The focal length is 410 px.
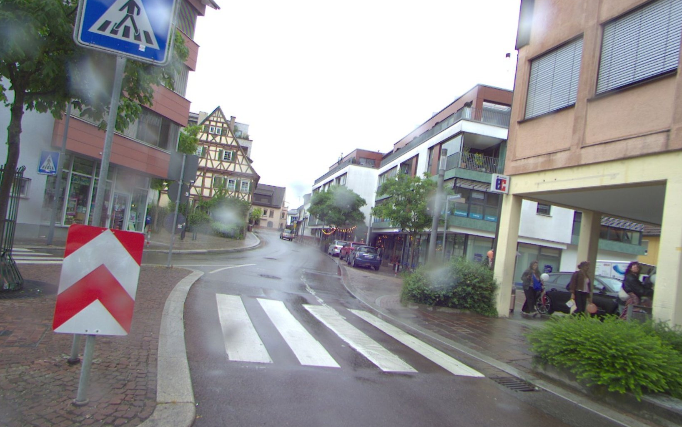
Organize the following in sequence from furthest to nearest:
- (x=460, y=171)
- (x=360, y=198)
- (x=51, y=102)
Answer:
(x=360, y=198) > (x=460, y=171) > (x=51, y=102)

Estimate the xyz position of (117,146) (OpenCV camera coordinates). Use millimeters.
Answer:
(-9746, -2801, 17659)

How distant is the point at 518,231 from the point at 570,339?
5495mm

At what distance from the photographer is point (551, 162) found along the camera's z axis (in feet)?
31.5

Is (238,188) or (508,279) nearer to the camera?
(508,279)

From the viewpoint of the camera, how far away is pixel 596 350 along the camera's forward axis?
5370 mm

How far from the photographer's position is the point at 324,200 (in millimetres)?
41268

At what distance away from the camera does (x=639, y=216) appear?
38.1ft

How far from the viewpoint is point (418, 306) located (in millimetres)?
10570

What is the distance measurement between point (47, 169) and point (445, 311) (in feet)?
43.8

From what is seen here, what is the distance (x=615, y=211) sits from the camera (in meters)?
11.2

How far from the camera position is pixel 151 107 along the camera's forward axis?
7.60 metres

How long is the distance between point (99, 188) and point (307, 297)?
42.6 ft

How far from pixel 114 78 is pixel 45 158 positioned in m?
13.2

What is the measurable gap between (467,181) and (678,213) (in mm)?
19957

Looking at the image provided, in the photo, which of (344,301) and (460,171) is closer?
(344,301)

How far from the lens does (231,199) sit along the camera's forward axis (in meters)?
44.0

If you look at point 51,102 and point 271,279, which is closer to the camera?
point 51,102

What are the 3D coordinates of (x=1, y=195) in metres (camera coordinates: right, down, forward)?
(-5.04, -0.26, 5.92)

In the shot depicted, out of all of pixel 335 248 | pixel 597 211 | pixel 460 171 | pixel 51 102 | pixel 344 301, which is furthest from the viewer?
pixel 335 248

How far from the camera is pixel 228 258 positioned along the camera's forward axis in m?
18.7

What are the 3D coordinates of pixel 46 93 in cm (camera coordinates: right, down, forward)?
(-476, -186, 653)

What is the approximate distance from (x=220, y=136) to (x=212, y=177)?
439 cm
